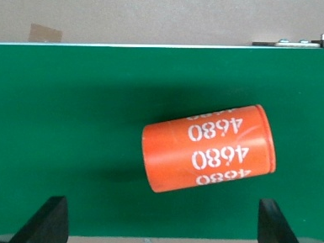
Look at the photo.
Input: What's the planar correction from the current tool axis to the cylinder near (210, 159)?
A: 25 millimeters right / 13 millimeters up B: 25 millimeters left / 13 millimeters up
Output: A
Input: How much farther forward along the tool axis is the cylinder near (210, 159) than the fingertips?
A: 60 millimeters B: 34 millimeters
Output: B
